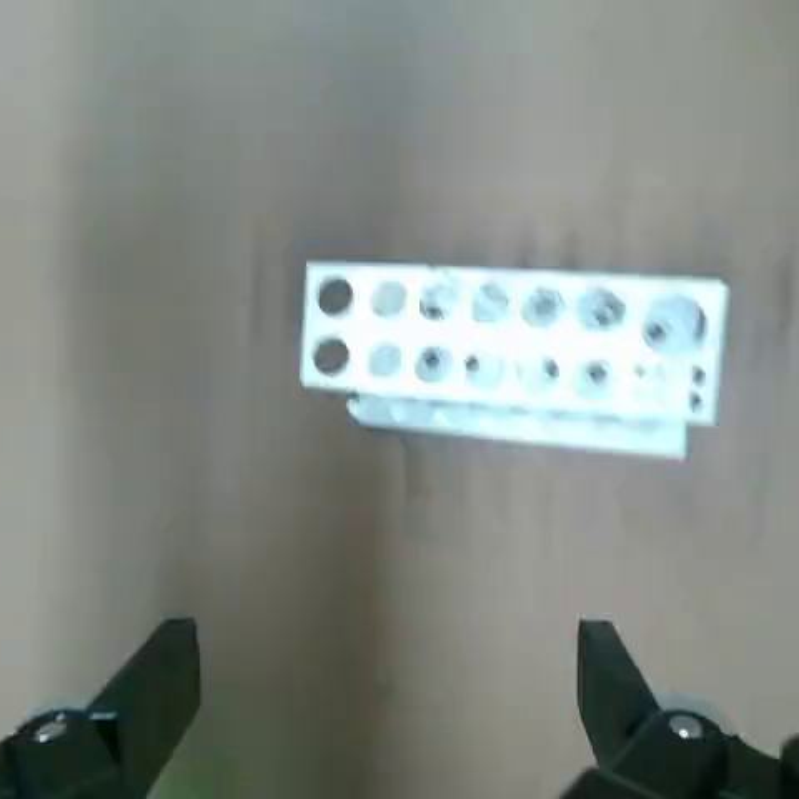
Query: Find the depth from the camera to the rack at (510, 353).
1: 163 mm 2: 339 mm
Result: 2
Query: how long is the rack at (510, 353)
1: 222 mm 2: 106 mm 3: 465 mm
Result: 1
